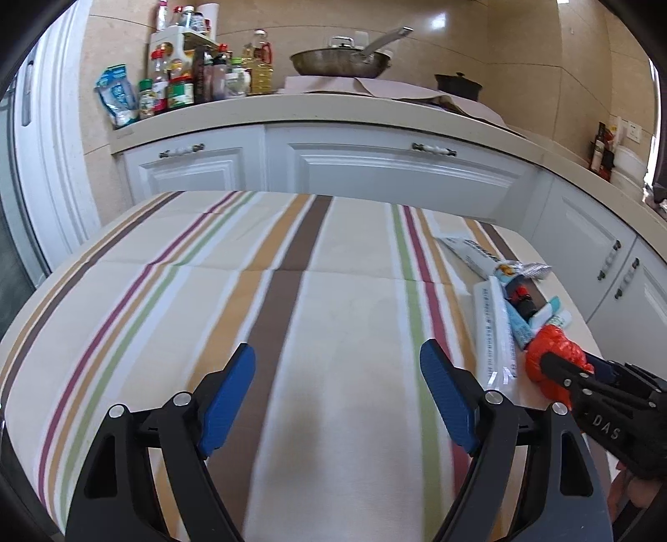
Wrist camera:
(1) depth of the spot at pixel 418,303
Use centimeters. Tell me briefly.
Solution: Estimated at 22.3 centimeters.
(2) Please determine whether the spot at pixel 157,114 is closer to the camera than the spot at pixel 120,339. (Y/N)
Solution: N.
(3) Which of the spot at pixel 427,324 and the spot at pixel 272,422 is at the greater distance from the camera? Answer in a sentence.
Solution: My answer is the spot at pixel 427,324.
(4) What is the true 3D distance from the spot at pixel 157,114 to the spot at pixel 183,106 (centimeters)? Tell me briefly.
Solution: 7.7 centimeters
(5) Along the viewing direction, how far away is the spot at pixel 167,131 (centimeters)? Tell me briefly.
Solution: Roughly 40.7 centimeters from the viewpoint.
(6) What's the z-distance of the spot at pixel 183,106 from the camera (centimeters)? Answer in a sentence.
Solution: It's 42.2 centimeters away.
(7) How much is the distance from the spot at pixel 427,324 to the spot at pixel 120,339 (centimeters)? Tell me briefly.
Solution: Close to 27.2 centimeters.
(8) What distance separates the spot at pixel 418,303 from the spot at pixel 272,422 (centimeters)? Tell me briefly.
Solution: About 15.7 centimeters, straight-line.
